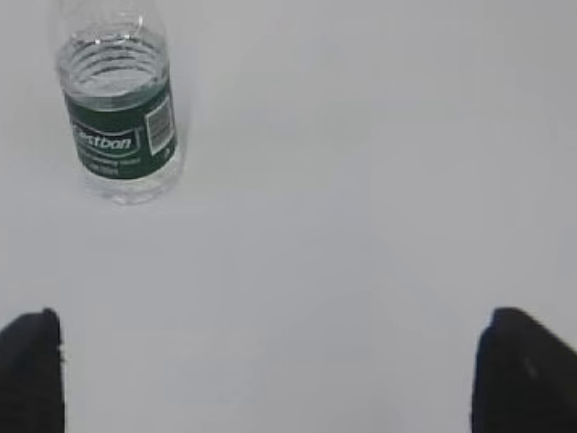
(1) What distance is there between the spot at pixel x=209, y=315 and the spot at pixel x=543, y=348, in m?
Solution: Roughly 0.325 metres in a straight line.
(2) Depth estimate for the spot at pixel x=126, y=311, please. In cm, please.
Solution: Approximately 41.8 centimetres.
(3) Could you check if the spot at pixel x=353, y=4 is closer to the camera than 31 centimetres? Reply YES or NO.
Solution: NO
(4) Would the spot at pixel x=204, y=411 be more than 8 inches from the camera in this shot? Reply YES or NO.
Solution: YES
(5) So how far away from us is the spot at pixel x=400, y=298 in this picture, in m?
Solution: 0.426 metres.
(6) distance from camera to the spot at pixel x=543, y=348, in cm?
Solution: Approximately 10.2 centimetres.
